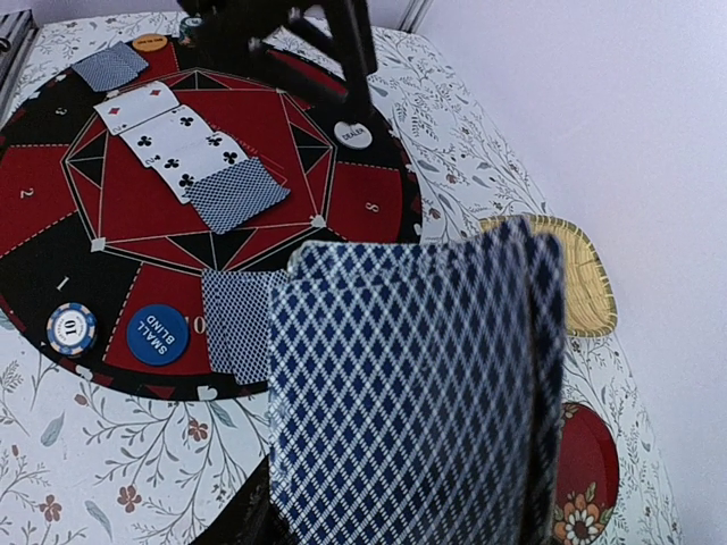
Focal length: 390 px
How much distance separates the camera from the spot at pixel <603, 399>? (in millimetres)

The estimated depth of the spot at pixel <603, 399> from the camera is 397mm.

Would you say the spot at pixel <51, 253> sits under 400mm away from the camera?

Yes

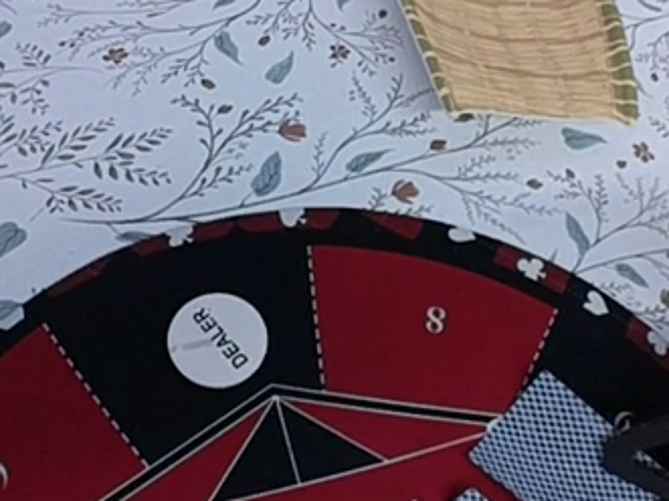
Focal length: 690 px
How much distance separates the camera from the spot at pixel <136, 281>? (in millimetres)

The estimated depth of the spot at pixel <136, 281> from the camera is 331mm.

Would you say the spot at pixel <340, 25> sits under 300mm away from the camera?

No

